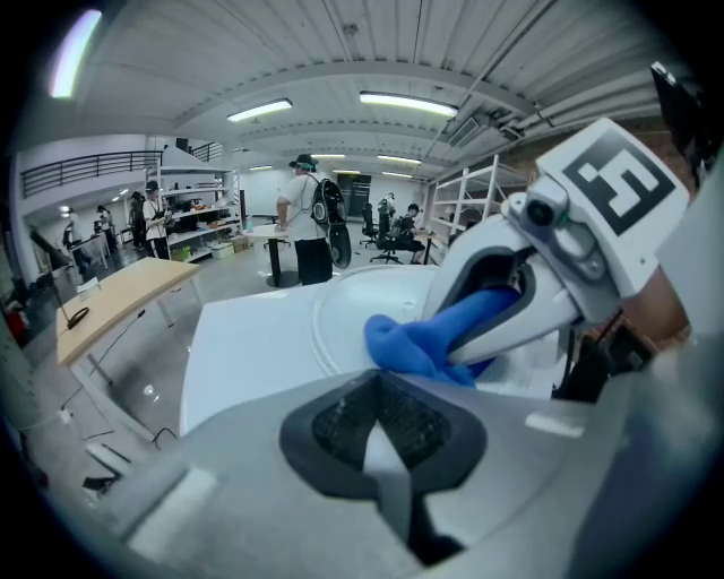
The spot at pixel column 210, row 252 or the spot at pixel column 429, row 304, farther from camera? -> The spot at pixel column 210, row 252 is further.
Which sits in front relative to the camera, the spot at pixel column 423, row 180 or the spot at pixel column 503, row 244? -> That would be the spot at pixel column 503, row 244.
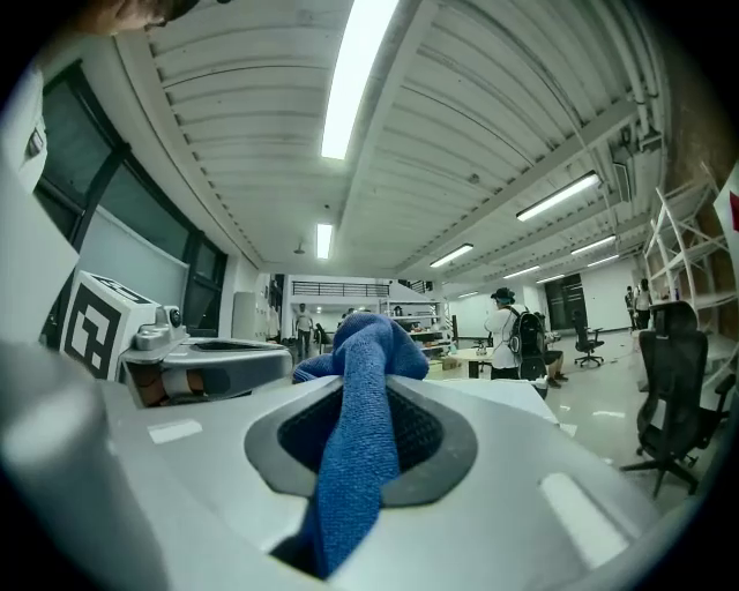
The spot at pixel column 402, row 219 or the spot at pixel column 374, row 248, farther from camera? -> The spot at pixel column 374, row 248 is further.
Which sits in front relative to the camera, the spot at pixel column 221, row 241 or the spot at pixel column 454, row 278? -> That would be the spot at pixel column 221, row 241.
